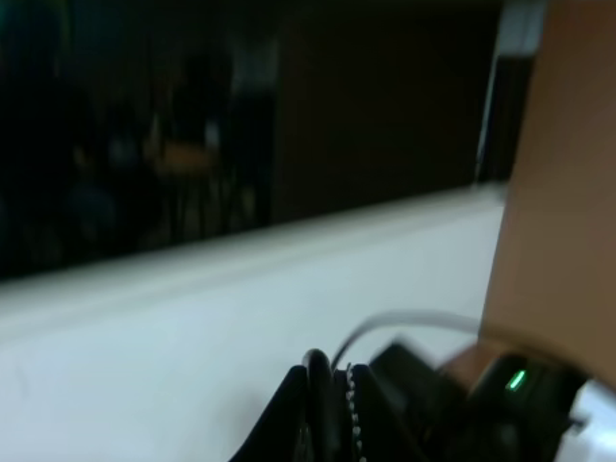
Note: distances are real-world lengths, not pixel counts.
Prompt: Distance from the spot at pixel (73, 212) to the spot at pixel (466, 273)? No need to be exact. Spell it out.
Response: seventy-five centimetres

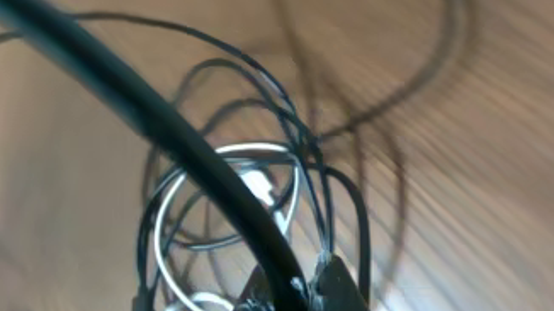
Prompt: Distance from the spot at pixel (157, 194) to the spot at pixel (447, 79)? No need to be exact. Spell it out.
Response: twenty-one centimetres

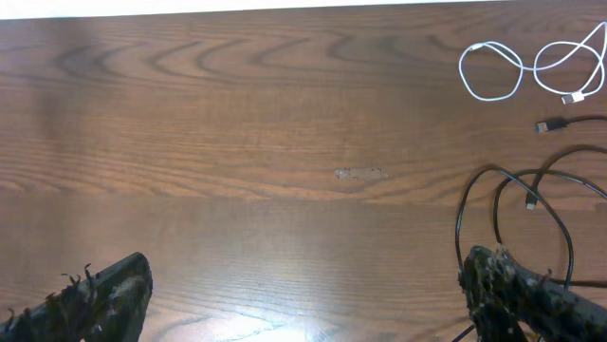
Prompt: Distance from the spot at pixel (261, 140) to the spot at pixel (418, 23)? No need to be exact. Spell it out.
Response: thirty-four centimetres

